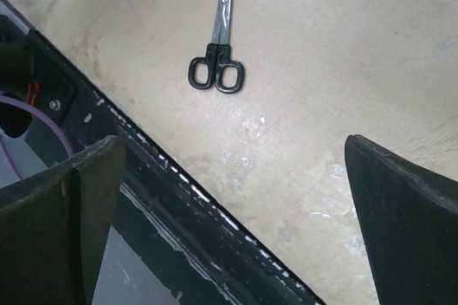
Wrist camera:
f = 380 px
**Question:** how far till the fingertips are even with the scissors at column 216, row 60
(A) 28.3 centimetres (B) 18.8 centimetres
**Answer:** B

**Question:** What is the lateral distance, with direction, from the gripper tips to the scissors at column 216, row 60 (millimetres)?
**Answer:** 20 millimetres left

